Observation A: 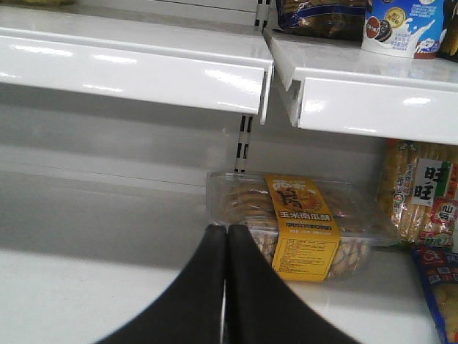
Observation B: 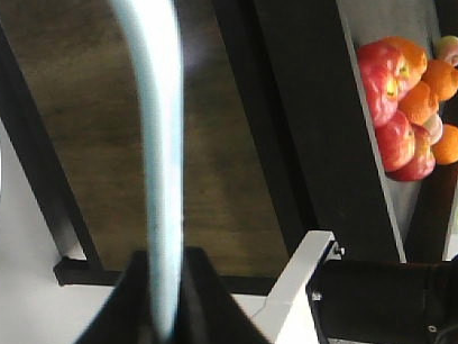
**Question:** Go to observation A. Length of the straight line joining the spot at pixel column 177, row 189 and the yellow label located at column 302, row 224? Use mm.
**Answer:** approximately 288 millimetres

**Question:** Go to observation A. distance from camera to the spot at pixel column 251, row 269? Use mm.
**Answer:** approximately 88 millimetres

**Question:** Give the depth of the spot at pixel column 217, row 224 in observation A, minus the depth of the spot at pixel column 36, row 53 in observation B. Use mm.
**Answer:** -555 millimetres

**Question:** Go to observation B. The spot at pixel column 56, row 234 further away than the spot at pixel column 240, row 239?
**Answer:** yes

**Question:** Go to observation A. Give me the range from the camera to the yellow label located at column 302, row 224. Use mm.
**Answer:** approximately 436 millimetres

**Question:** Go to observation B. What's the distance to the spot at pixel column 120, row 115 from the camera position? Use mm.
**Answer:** approximately 980 millimetres

